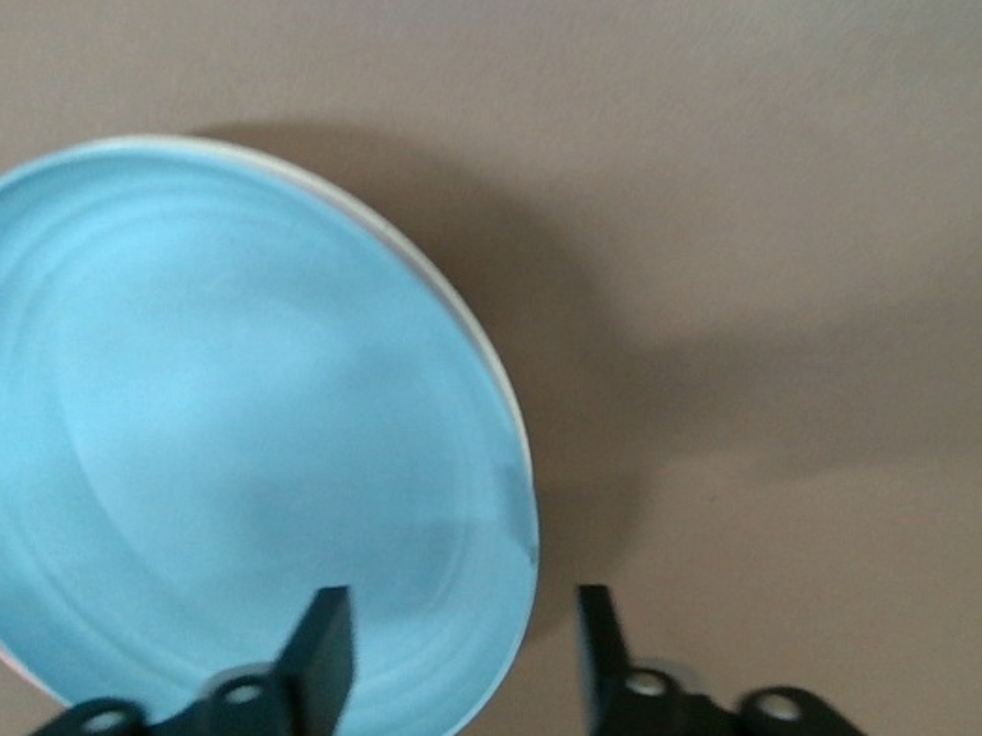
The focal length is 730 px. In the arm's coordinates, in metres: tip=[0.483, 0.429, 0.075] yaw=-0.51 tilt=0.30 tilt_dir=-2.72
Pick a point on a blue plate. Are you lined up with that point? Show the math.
Blue plate: pixel (205, 401)
Going straight down, the gripper lands at: (499, 514)
Gap right in the image ≈ -0.088 m
Gap up in the image ≈ 0.028 m
Image right, in the arm's axes = (cos(yaw), sin(yaw)) = (cos(-0.51), sin(-0.51)) = (0.873, -0.488)
Image up, in the arm's axes = (-sin(yaw), cos(yaw)) = (0.488, 0.873)
Move = gap right * image right + gap up * image up = -0.088 * (0.873, -0.488) + 0.028 * (0.488, 0.873) = (-0.063, 0.067) m
Goal = tip + move = (0.483, 0.429) + (-0.063, 0.067) = (0.420, 0.496) m
Length of the move = sqrt((-0.063)^2 + 0.067^2) = 0.092 m
Lined up (within 0.02 m)? 0.092 >= 0.02, so no
